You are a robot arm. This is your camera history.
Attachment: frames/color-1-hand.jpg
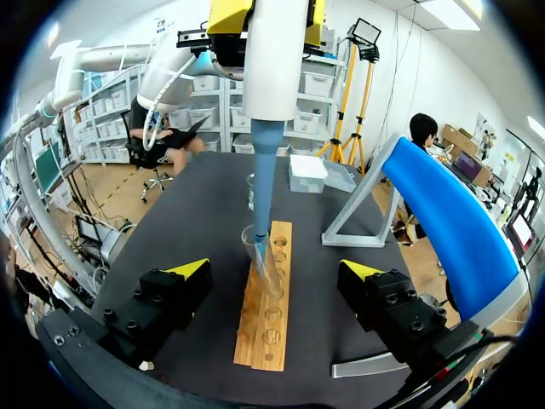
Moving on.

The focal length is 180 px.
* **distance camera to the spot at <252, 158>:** 70.3 cm
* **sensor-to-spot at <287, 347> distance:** 20.8 cm
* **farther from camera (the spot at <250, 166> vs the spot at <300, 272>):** the spot at <250, 166>
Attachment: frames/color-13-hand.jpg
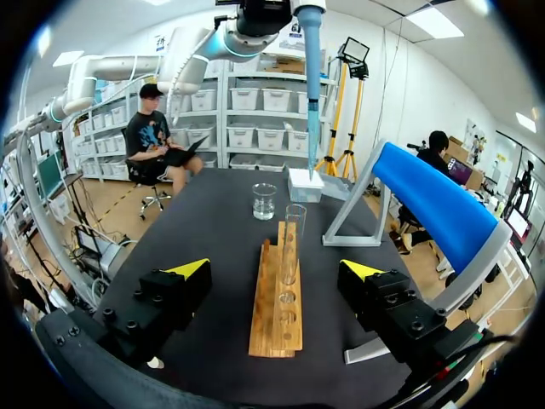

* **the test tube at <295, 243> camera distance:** 19.5 cm
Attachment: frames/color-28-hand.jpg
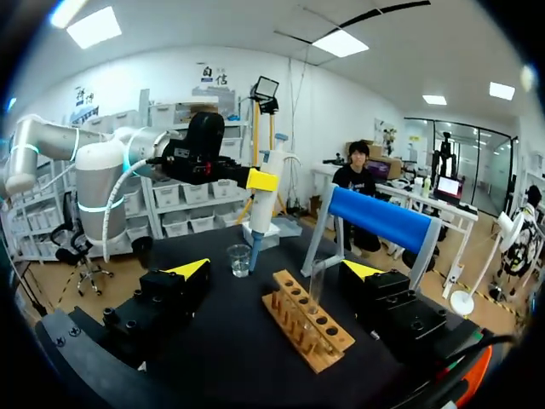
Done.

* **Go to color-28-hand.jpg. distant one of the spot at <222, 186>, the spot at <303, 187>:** the spot at <303, 187>
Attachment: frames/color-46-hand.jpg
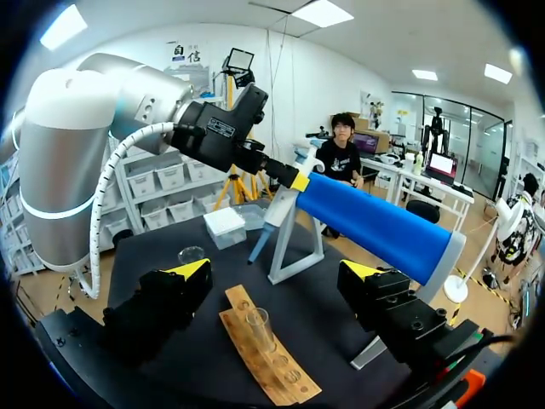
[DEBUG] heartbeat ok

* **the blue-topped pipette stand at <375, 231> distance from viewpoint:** 20.2 cm
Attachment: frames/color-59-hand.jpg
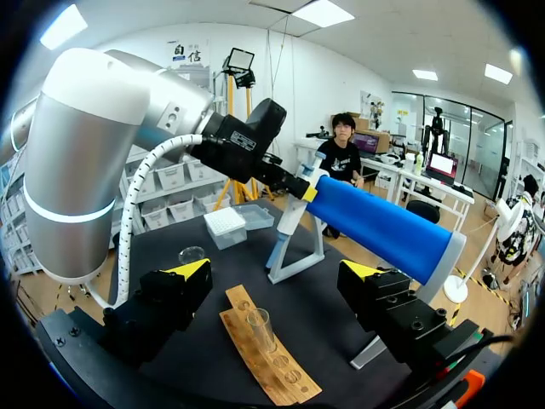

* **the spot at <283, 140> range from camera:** 270.3 cm
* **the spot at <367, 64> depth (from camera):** 292.1 cm
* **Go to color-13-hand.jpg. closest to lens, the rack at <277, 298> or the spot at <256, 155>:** the rack at <277, 298>
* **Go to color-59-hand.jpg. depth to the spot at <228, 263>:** 46.6 cm
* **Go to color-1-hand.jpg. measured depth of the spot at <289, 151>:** 209.1 cm
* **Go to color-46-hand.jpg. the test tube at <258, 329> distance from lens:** 14.1 cm
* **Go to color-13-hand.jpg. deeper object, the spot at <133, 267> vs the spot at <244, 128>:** the spot at <244, 128>
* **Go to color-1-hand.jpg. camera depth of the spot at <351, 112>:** 196.4 cm
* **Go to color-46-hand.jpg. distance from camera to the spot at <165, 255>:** 47.8 cm
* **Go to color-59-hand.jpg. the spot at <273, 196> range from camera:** 260.4 cm
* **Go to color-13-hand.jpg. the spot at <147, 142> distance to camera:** 121.9 cm
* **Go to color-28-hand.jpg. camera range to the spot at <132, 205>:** 139.4 cm
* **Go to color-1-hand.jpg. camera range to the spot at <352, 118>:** 201.2 cm
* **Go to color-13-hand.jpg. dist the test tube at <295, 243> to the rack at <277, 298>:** 8.5 cm
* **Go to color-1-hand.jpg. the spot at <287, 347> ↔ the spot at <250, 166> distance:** 57.5 cm
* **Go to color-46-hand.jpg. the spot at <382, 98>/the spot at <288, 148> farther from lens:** the spot at <382, 98>
